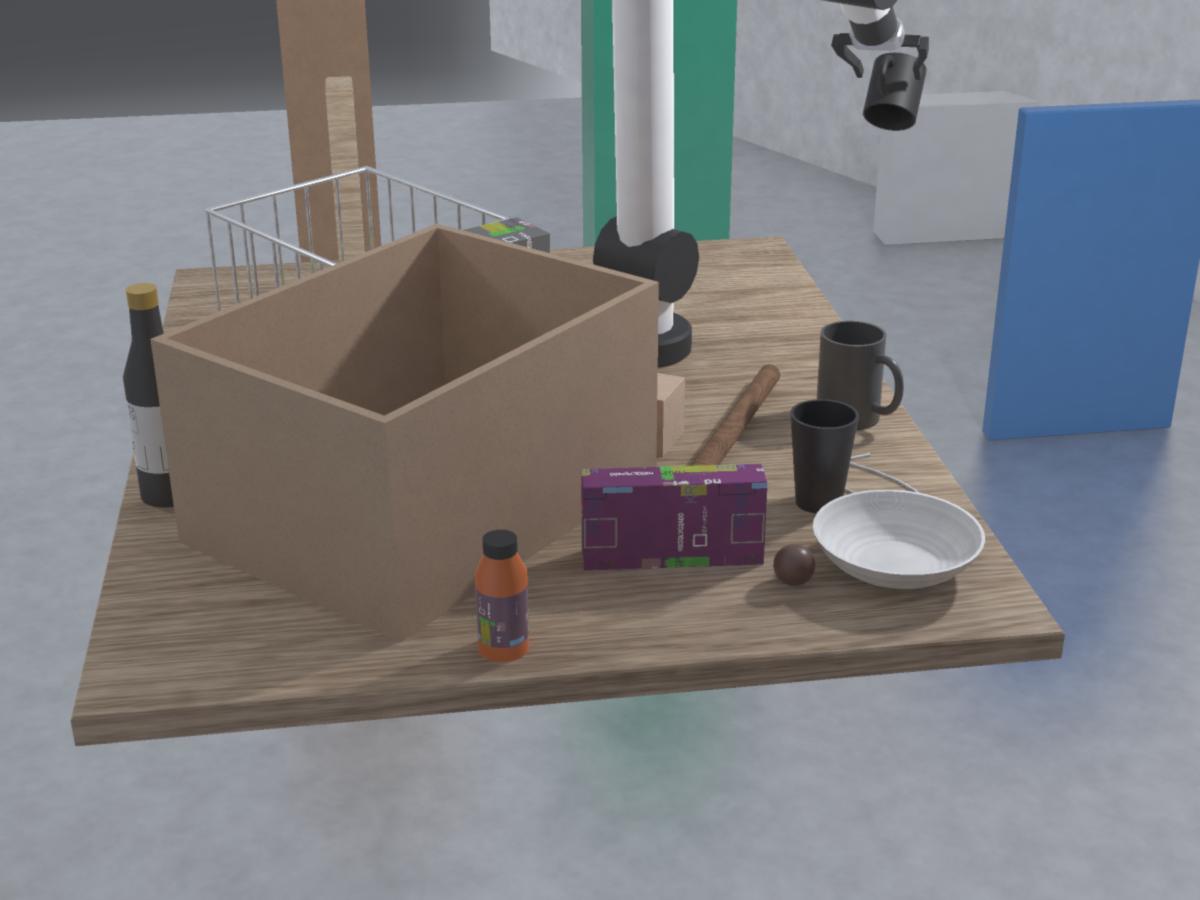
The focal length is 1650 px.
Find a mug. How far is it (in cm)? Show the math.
Position in the image: (893, 92)
Endpoints: (886, 129), (903, 53)
Span in pixels = sqrt((903 - 886)^2 + (129 - 53)^2) = 78 px
Physical span: about 11.2 cm
Depth = focal length * physical span / span in pixels = 1650 * 11.2 / 78 = 236.9 cm
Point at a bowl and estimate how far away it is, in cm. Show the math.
Position in the image: (898, 537)
Endpoints: (817, 539), (984, 539)
Span in pixels = 984 - 817 = 167 px
Physical span: about 15.8 cm
Depth = focal length * physical span / span in pixels = 1650 * 15.8 / 167 = 156.1 cm
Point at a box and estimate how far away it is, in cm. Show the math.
Position in the image: (673, 516)
Endpoints: (581, 519), (765, 514)
Span in pixels = sqrt((765 - 581)^2 + (519 - 514)^2) = 184 px
Physical span: about 17.6 cm
Depth = focal length * physical span / span in pixels = 1650 * 17.6 / 184 = 157.8 cm
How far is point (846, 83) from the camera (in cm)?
520.4
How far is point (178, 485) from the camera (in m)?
1.607
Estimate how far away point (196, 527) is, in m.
1.616
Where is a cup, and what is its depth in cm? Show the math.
Position in the image: (821, 450)
Endpoints: (823, 399), (829, 501)
Span in pixels = sqrt((829 - 823)^2 + (501 - 399)^2) = 102 px
Physical span: about 10.6 cm
Depth = focal length * physical span / span in pixels = 1650 * 10.6 / 102 = 171.5 cm
